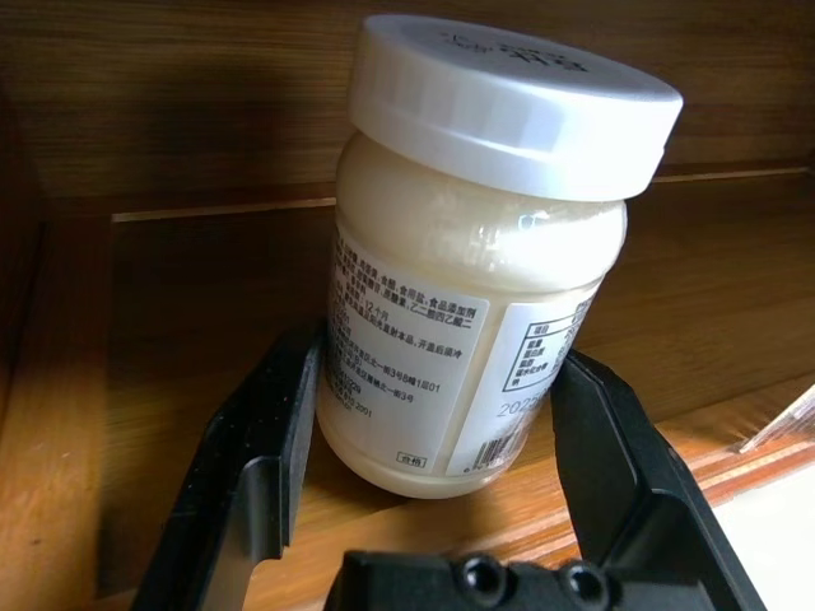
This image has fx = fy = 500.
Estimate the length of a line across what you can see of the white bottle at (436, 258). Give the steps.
Physical span ≈ 4.4 cm
Endpoints: (336, 237), (594, 293)
Span in pixels = √((594 - 336)² + (293 - 237)²) = 264 px
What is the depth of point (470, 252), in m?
0.07
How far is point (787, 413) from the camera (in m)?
0.14
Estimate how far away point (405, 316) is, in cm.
7.9
